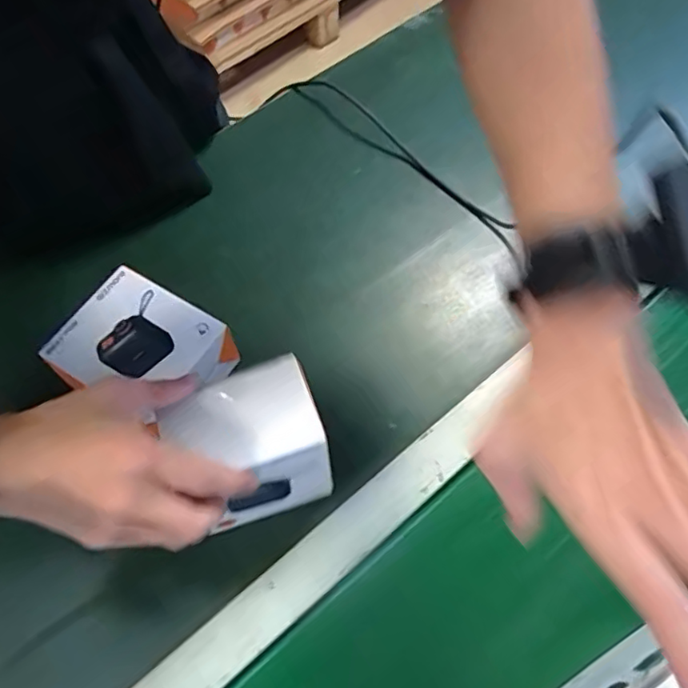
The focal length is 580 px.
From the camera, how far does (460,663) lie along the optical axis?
55.0cm

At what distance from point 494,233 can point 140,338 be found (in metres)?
0.342

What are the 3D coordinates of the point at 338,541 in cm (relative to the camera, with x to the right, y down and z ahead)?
(-0.5, 14.8, 43.7)

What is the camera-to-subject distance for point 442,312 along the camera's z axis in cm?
53.6

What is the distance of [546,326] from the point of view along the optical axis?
26.7cm

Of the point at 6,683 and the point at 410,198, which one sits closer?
the point at 6,683

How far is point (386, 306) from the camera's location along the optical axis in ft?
1.785

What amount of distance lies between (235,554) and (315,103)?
0.481m

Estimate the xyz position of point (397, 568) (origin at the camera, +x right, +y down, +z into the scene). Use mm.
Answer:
(54, 226, 591)

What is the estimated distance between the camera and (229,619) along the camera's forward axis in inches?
16.32

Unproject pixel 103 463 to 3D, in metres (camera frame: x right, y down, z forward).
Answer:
(-0.129, 0.064, 0.309)

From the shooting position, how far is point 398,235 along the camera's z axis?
1.869ft

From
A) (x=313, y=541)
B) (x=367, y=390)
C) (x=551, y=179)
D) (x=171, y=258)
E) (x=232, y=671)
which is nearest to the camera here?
(x=551, y=179)

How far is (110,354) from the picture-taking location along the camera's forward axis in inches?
17.52

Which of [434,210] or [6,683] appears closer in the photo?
[6,683]

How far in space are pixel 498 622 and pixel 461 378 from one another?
24.0 cm

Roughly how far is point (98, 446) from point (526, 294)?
0.235m

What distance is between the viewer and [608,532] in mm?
243

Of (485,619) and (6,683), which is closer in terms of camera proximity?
(6,683)

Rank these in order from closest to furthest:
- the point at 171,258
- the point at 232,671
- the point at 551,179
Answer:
the point at 551,179
the point at 232,671
the point at 171,258

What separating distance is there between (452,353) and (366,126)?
0.918 feet

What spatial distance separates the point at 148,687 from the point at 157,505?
0.173 m

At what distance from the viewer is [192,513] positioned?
324 millimetres
